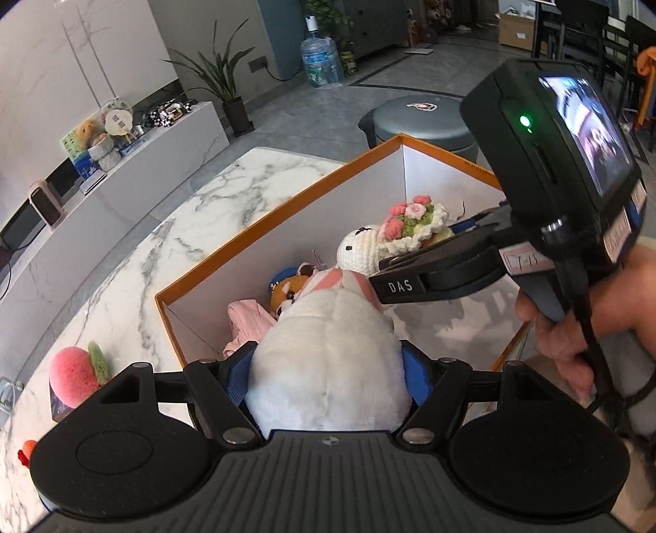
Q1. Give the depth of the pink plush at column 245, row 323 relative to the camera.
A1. 8.5in.

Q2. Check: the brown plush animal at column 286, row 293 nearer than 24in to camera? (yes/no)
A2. yes

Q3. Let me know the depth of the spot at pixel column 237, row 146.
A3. Close to 59.5in.

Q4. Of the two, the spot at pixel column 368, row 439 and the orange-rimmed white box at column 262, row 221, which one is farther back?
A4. the orange-rimmed white box at column 262, row 221

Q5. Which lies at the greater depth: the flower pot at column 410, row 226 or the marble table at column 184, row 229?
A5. The marble table sits farther back.

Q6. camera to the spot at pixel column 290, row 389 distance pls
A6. The spot at pixel column 290, row 389 sits about 3.9in away.

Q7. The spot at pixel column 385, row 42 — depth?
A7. That's 83.3in.

